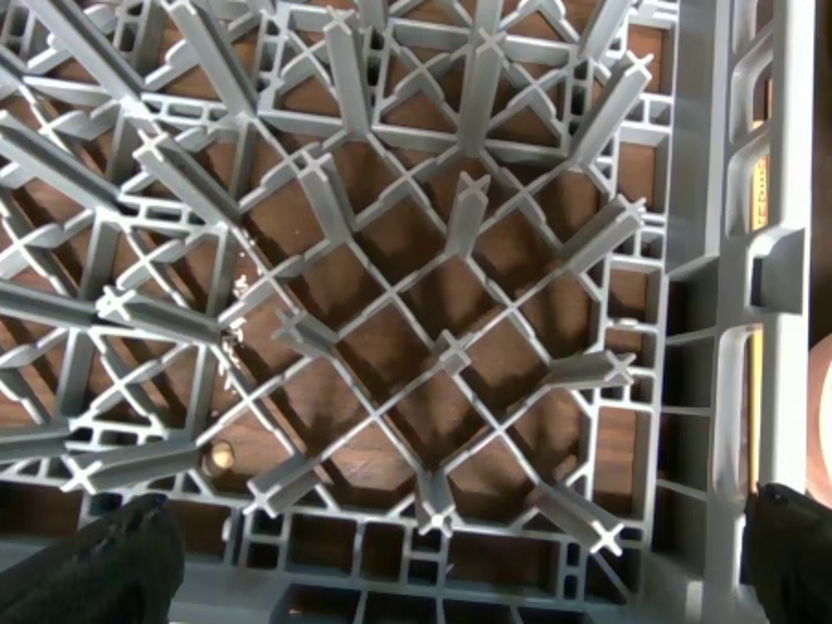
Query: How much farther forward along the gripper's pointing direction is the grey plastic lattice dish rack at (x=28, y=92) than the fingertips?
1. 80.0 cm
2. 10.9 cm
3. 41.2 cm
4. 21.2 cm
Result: 4. 21.2 cm
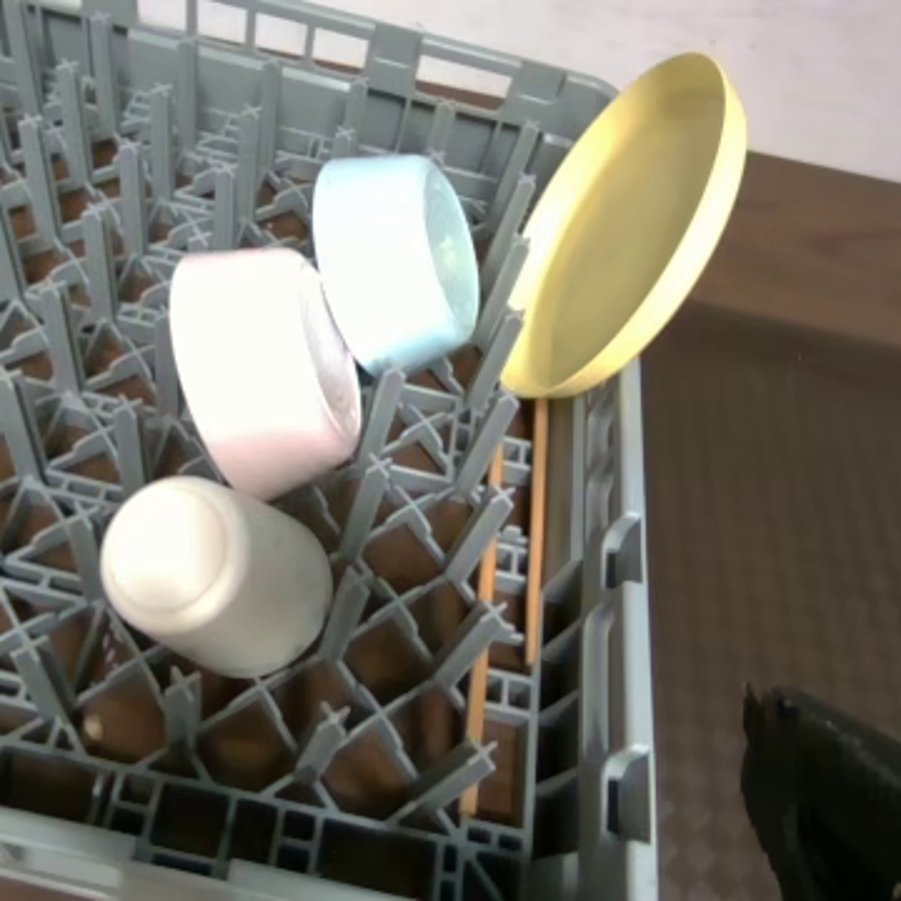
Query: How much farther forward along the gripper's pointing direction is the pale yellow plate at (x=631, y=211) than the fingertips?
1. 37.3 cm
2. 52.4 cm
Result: 1. 37.3 cm
